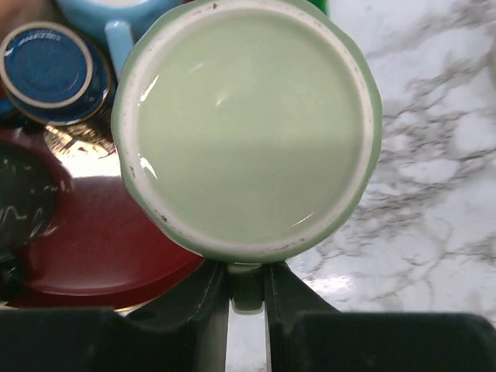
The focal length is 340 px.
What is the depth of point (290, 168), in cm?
9.6
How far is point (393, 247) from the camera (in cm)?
36.0
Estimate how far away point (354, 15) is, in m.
0.34
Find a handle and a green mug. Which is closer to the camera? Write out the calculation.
Handle: at (119, 37), depth ≈ 21.2 cm
Green mug: at (247, 119), depth ≈ 9.3 cm
Compare the depths: 9.3 < 21.2
Closer to the camera: green mug
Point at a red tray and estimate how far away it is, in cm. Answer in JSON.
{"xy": [101, 254], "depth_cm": 28.8}
